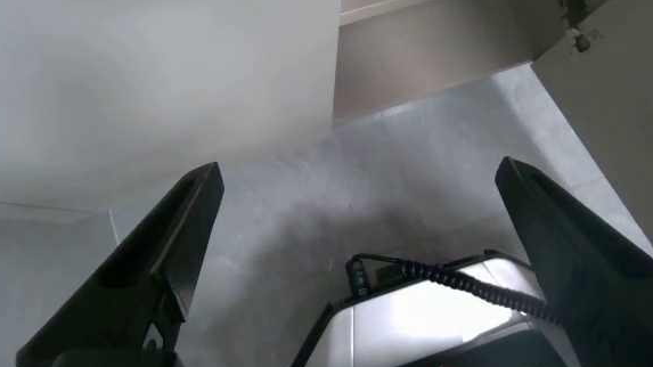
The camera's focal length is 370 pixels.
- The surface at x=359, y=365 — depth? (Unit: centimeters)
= 46
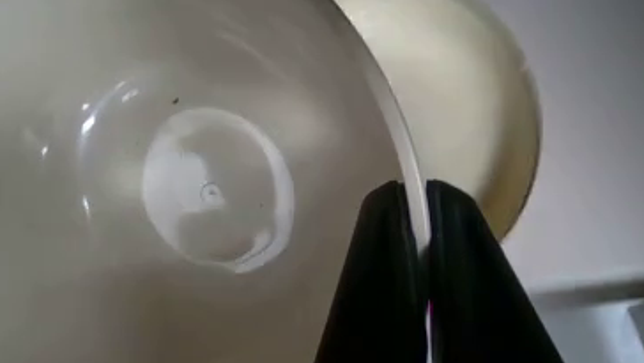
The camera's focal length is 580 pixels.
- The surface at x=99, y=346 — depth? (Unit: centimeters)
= 19
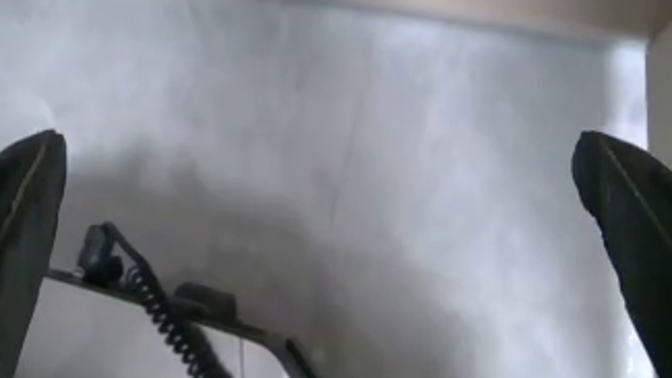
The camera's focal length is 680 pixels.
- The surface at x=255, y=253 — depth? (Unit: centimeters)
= 77
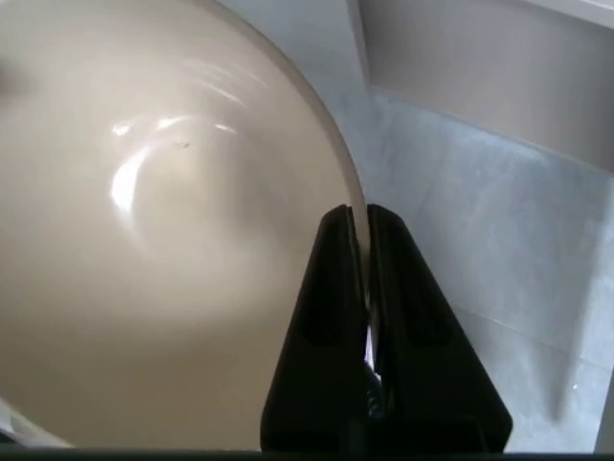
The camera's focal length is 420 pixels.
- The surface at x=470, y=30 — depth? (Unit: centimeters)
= 55
